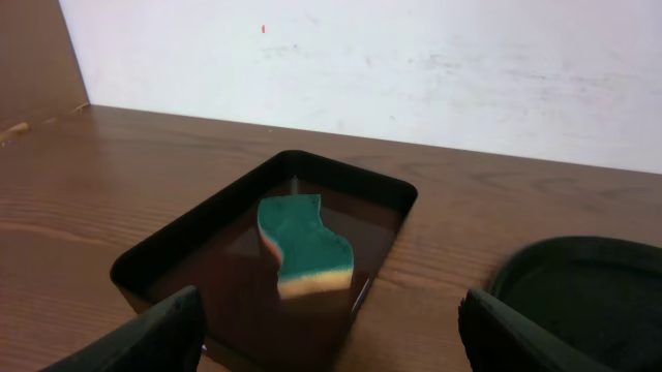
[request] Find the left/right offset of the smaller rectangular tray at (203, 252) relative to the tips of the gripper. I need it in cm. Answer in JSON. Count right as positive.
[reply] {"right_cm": -12.8}
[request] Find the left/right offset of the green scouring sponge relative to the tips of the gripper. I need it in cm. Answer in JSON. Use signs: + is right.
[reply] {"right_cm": -1.8}
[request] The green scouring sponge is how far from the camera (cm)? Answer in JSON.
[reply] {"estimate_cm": 30.1}
